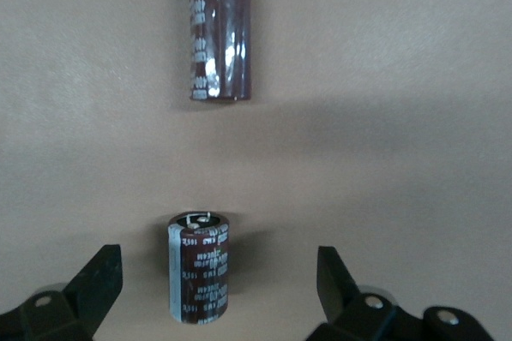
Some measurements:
> how far is the upright electrolytic capacitor off the gripper centerline, left or right in metres?
Around 0.009 m to the left.
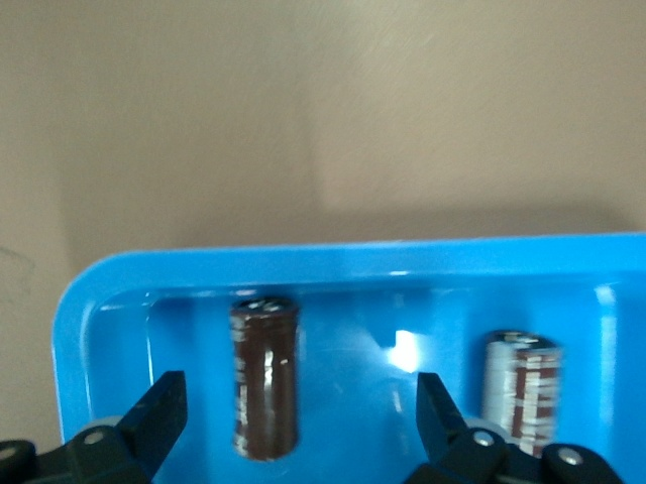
> how far is the electrolytic capacitor off the gripper centerline, left or right in metres?
Around 0.012 m to the left.
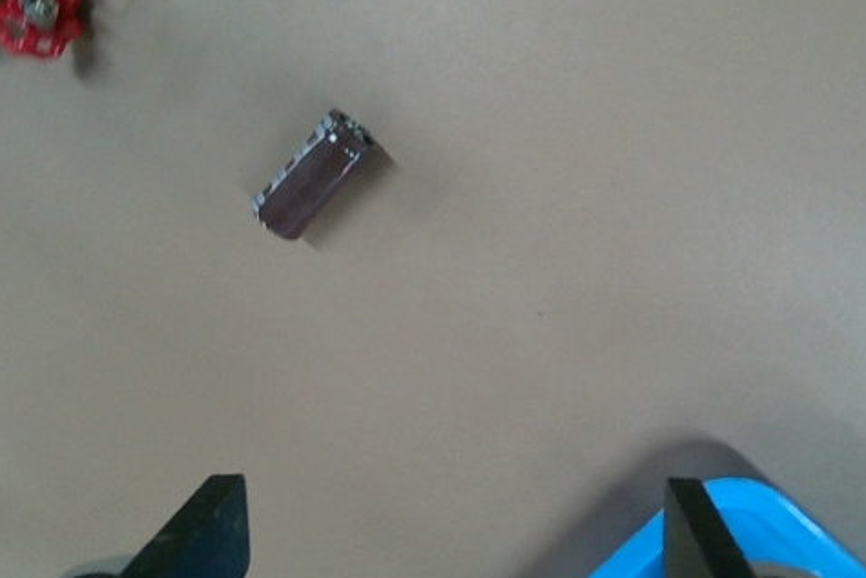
> how far is the capacitor off the gripper centerline, left or right in metres?
Around 0.075 m to the left.
